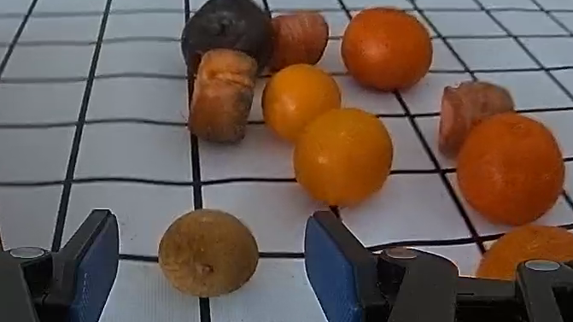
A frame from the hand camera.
With +z pointing forward from the camera, does the small brownish-green fruit located at <209, 250> have the lesser z coordinate compared with the dark round fruit located at <237, 23>? Yes.
With scissors working down from the picture's top, which of the small brownish-green fruit located at <209, 250> or the dark round fruit located at <237, 23> do they reach first? The dark round fruit.
